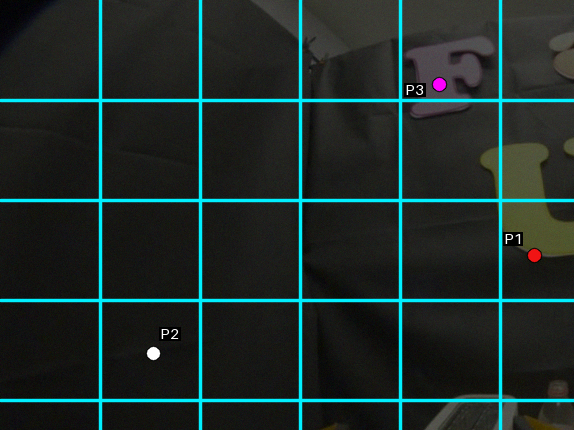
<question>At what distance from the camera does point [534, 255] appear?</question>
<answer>around 60.1 centimeters</answer>
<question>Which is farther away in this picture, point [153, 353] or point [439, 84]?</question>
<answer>point [439, 84]</answer>
